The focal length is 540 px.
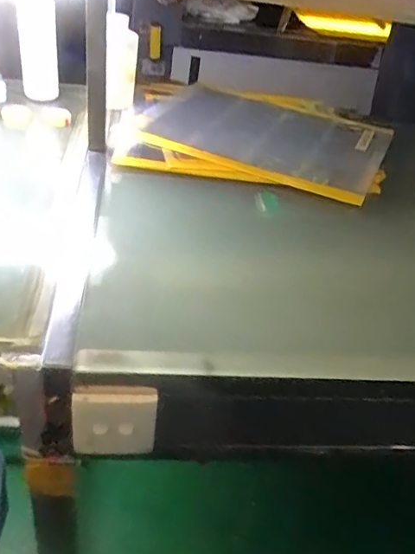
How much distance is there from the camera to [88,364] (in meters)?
0.520

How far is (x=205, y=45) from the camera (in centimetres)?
171.8

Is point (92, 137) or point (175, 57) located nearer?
point (92, 137)

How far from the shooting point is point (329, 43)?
1568 mm

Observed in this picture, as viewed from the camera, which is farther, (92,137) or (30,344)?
(92,137)

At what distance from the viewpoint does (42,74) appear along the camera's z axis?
3.327 feet

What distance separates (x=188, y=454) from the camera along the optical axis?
619mm

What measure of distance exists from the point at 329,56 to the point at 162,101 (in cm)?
74.1

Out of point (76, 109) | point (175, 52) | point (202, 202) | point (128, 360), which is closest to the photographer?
point (128, 360)

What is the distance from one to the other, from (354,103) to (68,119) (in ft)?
4.521

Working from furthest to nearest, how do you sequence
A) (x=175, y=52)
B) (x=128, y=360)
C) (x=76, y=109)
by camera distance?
1. (x=175, y=52)
2. (x=76, y=109)
3. (x=128, y=360)

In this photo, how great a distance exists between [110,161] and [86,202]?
9.2 cm

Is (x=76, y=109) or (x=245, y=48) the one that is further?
(x=245, y=48)

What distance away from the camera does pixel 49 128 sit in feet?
3.117

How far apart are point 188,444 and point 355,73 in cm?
165.0

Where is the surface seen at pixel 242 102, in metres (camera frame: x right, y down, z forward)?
(0.071, -0.352, 1.090)

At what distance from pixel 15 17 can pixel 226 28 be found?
3.036 ft

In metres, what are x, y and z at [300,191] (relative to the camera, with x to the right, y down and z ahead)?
(0.148, -0.135, 0.860)

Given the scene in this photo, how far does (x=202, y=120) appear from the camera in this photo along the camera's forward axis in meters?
1.029

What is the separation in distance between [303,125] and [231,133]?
0.139 m

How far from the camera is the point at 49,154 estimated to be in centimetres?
95.0

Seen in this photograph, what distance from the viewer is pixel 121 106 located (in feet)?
3.275

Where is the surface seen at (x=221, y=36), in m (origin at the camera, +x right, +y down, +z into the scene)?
(0.047, -0.790, 1.775)
